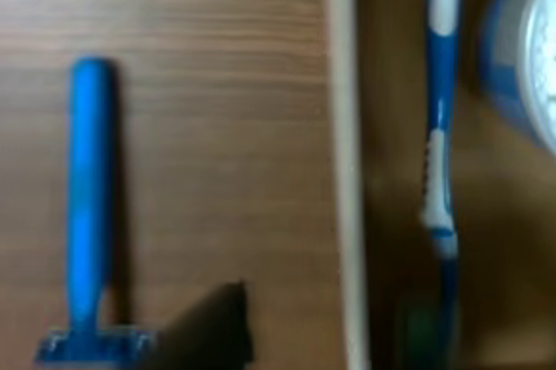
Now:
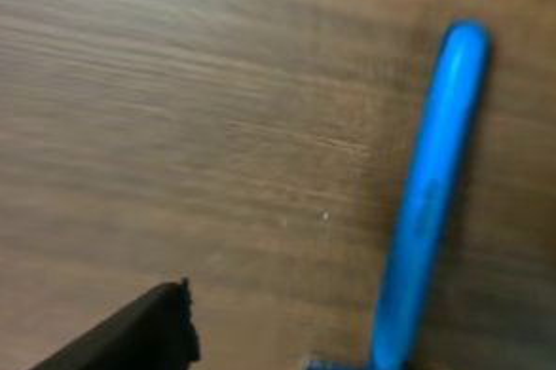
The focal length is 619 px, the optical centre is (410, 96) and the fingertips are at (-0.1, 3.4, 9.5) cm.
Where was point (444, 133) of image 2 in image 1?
[85, 131]
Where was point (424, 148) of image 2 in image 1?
[75, 146]
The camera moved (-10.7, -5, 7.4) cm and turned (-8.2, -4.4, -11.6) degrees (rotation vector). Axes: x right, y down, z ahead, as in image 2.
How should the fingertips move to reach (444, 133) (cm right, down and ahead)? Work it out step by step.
Same point in image 1: (85, 131)
Lens distortion: small
With the camera's turn undone = (85, 131) rotated by (8.2, 4.4, 11.6) degrees = (149, -17)
Parallax in x = 149 - 444 = -295 px
Pixels from centre = 149 - 410 = -261 px
Depth = (focal length * move right - pixels from centre * move ahead) / parallax = (619 * (-10.7) - (-261) * 7.4) / (-295) = (-6623.3 - (-1931.4)) / (-295) = -4691.9 / (-295) = 15.9 cm
Right of the camera = (x - centre x) * depth / focal length = (444 - 410) * 15.9 / 619 = 0.9 cm
Down from the camera = (y - centre y) * depth / focal length = (133 - 96) * 15.9 / 619 = 1.0 cm
From the fingertips = (right, down, depth) - fingertips = (0.9, 1.0, 15.9) - (-0.1, 3.4, 9.5) = (1.0, -2.4, 6.4) cm
If I closed now, would that point be between the fingertips? no
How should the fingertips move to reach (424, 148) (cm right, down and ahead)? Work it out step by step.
Same point in image 1: (75, 146)
Lens distortion: small
With the camera's turn undone = (75, 146) rotated by (8.2, 4.4, 11.6) degrees = (138, -4)
Parallax in x = 138 - 424 = -286 px
Pixels from centre = 138 - 410 = -272 px
Depth = (focal length * move right - pixels from centre * move ahead) / parallax = (619 * (-10.7) - (-272) * 7.4) / (-286) = (-6623.3 - (-2012.8)) / (-286) = -4610.5 / (-286) = 16.1 cm
Right of the camera = (x - centre x) * depth / focal length = (424 - 410) * 16.1 / 619 = 0.4 cm
Down from the camera = (y - centre y) * depth / focal length = (148 - 96) * 16.1 / 619 = 1.4 cm
From the fingertips = (right, down, depth) - fingertips = (0.4, 1.4, 16.1) - (-0.1, 3.4, 9.5) = (0.5, -2.0, 6.6) cm
If I closed now, would that point be between the fingertips? no
